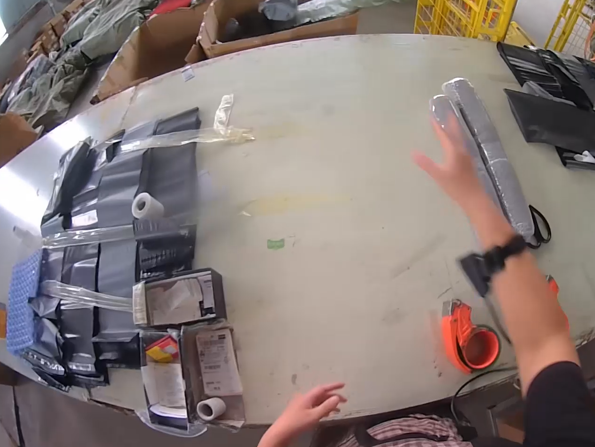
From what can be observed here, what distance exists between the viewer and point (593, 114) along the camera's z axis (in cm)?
63.9

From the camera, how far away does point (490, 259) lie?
31.7cm

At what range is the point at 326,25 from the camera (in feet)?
3.283

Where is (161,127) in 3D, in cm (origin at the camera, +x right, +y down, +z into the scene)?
(-45.8, -30.8, 84.7)

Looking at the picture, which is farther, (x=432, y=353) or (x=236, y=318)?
(x=236, y=318)

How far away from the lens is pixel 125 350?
22.82 inches

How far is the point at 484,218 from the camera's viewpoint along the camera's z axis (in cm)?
32.7

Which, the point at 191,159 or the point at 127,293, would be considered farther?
the point at 191,159

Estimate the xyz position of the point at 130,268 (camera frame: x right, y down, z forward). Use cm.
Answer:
(-43.8, 11.4, 65.3)

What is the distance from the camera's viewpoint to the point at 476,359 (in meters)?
0.456

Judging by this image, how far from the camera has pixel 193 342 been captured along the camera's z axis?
570 mm

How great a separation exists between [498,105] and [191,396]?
1.155 metres

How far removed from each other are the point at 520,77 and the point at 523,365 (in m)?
1.053

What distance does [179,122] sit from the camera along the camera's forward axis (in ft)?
2.776

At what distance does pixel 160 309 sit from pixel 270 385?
0.297 m

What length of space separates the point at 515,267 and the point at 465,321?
0.211 metres

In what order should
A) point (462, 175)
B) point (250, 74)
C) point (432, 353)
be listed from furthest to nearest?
1. point (250, 74)
2. point (432, 353)
3. point (462, 175)

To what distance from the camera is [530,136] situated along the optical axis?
0.645 meters

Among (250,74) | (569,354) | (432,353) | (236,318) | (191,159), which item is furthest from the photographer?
(250,74)

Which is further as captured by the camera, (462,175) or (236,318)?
(236,318)

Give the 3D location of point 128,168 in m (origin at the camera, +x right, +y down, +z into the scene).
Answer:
(-0.520, -0.163, 0.760)

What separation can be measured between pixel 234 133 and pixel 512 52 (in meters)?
1.151

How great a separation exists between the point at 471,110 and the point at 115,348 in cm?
113.1
